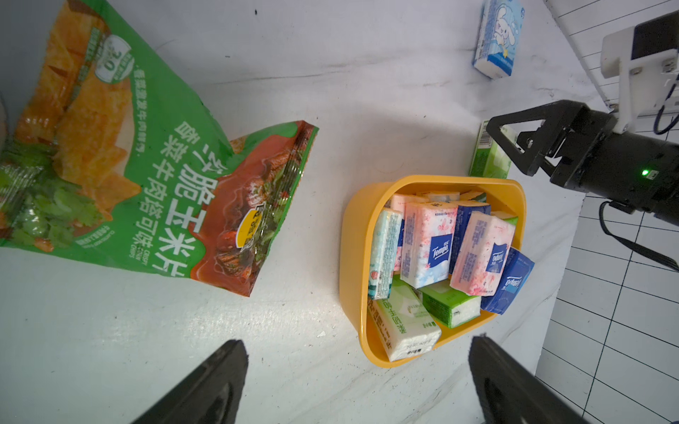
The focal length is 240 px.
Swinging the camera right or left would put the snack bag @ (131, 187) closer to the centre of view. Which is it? left
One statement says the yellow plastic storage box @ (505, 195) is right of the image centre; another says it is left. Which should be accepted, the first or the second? the first
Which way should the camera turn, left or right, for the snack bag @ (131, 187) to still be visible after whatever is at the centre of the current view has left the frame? left
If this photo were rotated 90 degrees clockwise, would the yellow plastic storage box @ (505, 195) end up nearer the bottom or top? bottom
